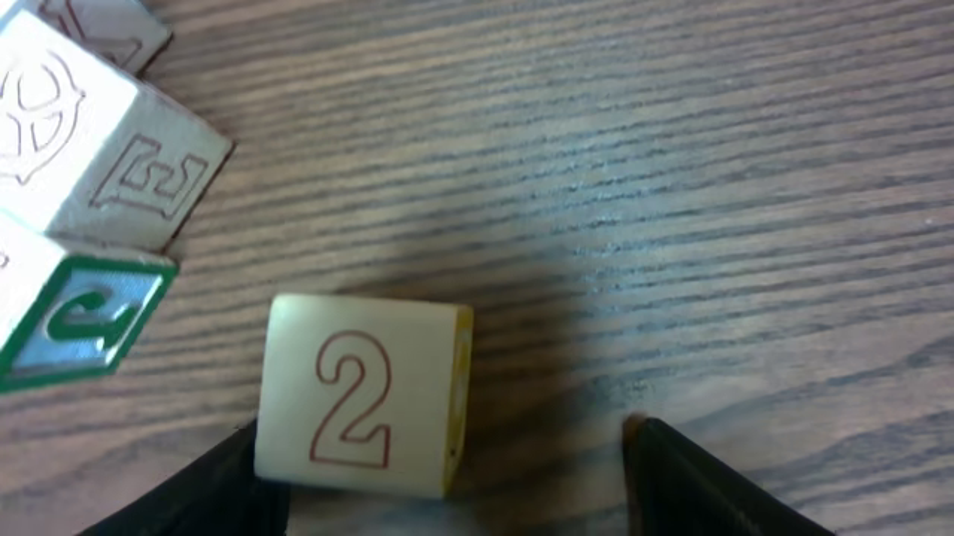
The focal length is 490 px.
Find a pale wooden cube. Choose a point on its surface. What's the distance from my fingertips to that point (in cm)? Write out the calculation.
Where the fingertips would meet: at (471, 443), depth ≈ 9.5 cm
Pale wooden cube: at (362, 408), depth ≈ 7.3 cm
Forward = object depth - fingertip depth = 7.3 - 9.5 = -2.2 cm
Right of the fingertips ≈ -1.6 cm
Down from the fingertips ≈ -1.3 cm
Distance = √(forward² + right² + down²) = √((-2.2)² + (-1.6)² + (-1.3)²) = 3.0 cm
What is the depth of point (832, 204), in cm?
9.9
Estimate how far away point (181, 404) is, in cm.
10.8
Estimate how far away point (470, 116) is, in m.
0.108
